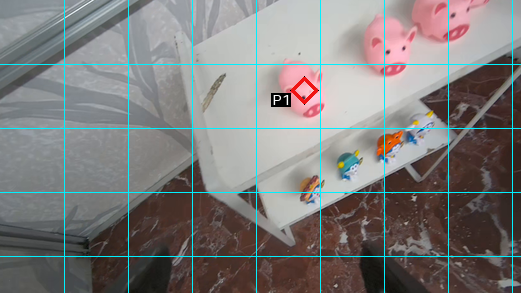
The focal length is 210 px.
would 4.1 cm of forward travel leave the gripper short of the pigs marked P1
Yes
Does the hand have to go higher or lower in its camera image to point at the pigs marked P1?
Up
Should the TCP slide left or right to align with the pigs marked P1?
Right
